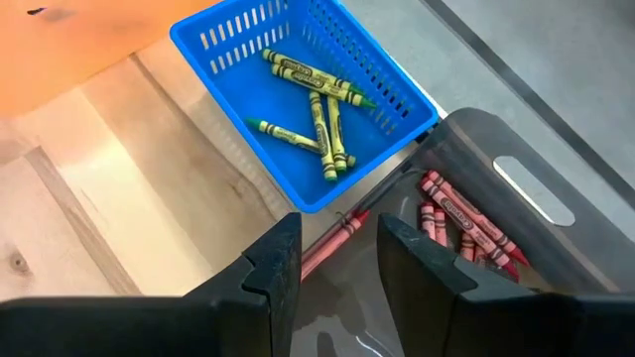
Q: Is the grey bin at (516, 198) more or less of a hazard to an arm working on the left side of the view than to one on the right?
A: less
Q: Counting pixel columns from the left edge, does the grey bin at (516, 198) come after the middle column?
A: yes
